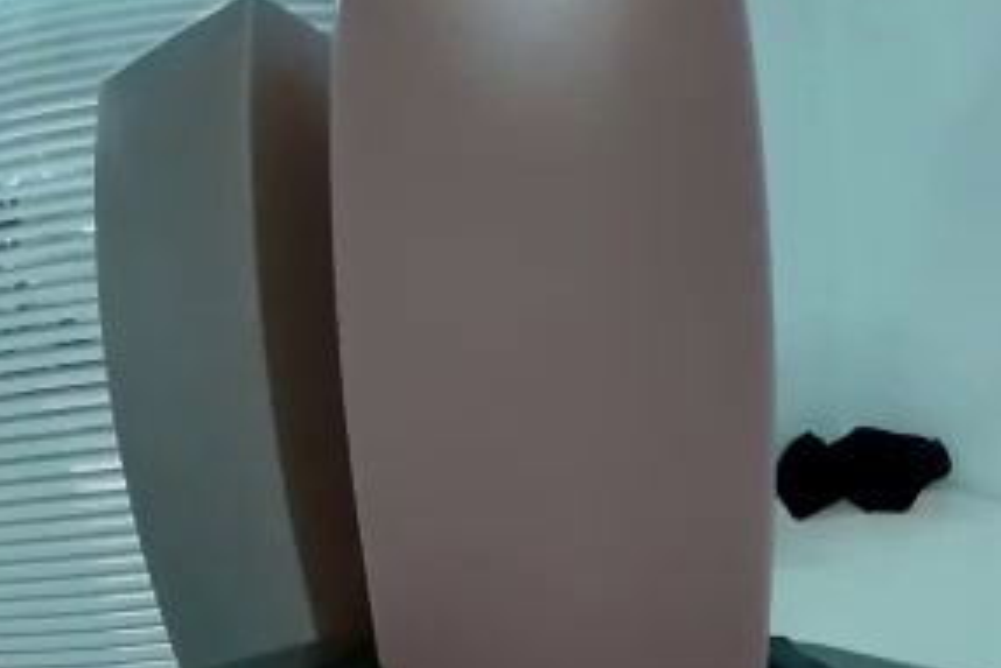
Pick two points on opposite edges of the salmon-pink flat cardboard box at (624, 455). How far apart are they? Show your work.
True size ≈ 5.3 cm
Edges: (350, 468), (773, 449)
Apparent size = √((773 - 350)² + (468 - 449)²) = 423 px
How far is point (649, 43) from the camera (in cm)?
5.6
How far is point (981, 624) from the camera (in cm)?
33.6
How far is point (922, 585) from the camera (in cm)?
40.8
